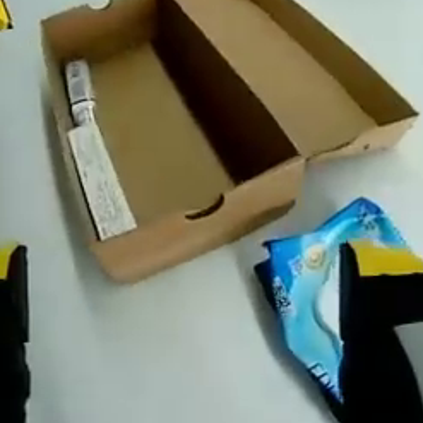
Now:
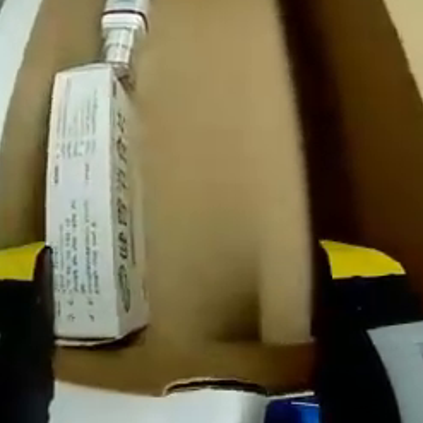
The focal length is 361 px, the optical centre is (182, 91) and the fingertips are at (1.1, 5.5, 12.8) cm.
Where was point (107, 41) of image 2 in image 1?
[79, 119]
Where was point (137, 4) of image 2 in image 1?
[87, 95]
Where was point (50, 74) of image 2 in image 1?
[63, 136]
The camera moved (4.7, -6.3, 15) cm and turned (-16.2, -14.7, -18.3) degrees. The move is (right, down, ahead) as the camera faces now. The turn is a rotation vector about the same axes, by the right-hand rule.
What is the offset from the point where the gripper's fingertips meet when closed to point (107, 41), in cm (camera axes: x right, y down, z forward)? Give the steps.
Same point in image 1: (79, 119)
Lens distortion: small
Corrected for the turn = (79, 119) rotated by (16.2, 14.7, 18.3) degrees = (185, -1)
Parallax in x = 185 - 107 = 78 px
Pixels from centre = 185 - 182 = 3 px
Depth = (focal length × move right - pixels from centre × move ahead) / parallax = (361 × 4.7 - 3 × 15) / 78 = (1696.7 - 45) / 78 = 1651.7 / 78 = 21.2 cm
Right of the camera ≈ -4.6 cm
Down from the camera ≈ -3.0 cm
From the fingertips = (right, down, depth) - fingertips = (-4.6, -3.0, 21.2) - (1.1, 5.5, 12.8) = (-5.7, -8.5, 8.4) cm
Is that point where the fingertips would close? no
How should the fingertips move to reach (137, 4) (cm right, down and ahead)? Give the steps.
Same point in image 1: (87, 95)
Lens distortion: small
Corrected for the turn = (87, 95) rotated by (16.2, 14.7, 18.3) degrees = (199, -23)
Parallax in x = 199 - 137 = 62 px
Pixels from centre = 199 - 182 = 17 px
Depth = (focal length × move right - pixels from centre × move ahead) / parallax = (361 × 4.7 - 17 × 15) / 62 = (1696.7 - 255) / 62 = 1441.7 / 62 = 23.3 cm
Right of the camera ≈ -2.9 cm
Down from the camera ≈ -5.8 cm
From the fingertips = (right, down, depth) - fingertips = (-2.9, -5.8, 23.3) - (1.1, 5.5, 12.8) = (-4.0, -11.3, 10.5) cm
Is that point where the fingertips would close? no
